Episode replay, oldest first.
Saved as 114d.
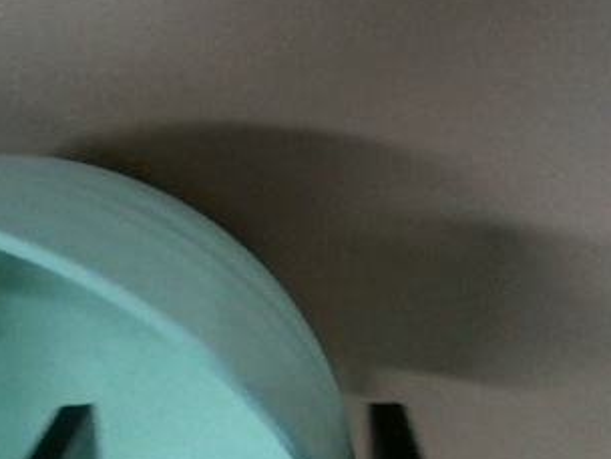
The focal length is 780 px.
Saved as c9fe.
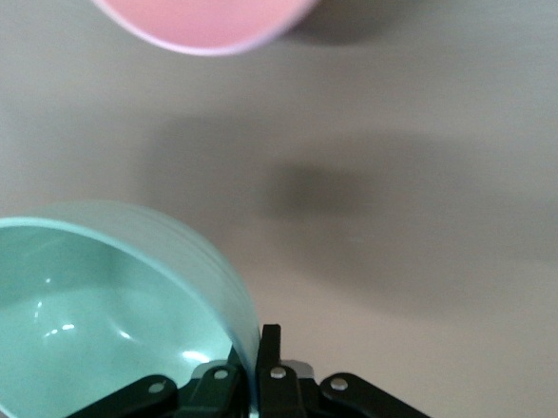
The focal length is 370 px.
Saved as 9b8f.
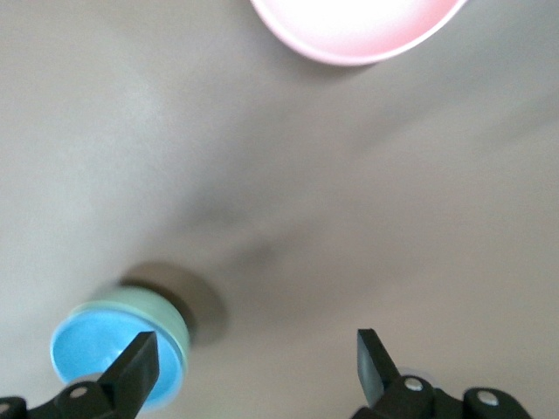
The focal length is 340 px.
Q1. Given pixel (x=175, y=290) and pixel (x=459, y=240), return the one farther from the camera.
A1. Pixel (x=175, y=290)

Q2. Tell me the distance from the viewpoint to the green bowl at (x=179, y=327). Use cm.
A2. 33.5 cm

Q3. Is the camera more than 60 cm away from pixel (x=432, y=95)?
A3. No

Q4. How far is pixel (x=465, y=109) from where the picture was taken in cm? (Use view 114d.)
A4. 14.0 cm

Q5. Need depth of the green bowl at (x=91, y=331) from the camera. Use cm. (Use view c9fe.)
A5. 17.8 cm

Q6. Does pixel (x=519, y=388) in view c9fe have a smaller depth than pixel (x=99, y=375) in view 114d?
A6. No

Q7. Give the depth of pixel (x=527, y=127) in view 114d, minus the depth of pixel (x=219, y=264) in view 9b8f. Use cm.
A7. -21.2 cm

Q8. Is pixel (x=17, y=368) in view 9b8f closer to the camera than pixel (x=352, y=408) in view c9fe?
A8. No

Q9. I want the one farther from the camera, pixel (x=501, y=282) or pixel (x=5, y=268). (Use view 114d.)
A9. Pixel (x=5, y=268)

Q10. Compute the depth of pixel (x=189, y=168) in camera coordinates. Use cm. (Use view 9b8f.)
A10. 30.7 cm

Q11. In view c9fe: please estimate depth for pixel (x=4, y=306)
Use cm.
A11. 15.5 cm

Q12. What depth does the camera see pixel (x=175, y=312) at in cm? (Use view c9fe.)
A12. 17.9 cm

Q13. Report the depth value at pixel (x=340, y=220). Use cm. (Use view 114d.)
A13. 16.1 cm

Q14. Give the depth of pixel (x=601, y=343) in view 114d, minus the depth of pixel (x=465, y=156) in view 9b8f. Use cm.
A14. -11.0 cm

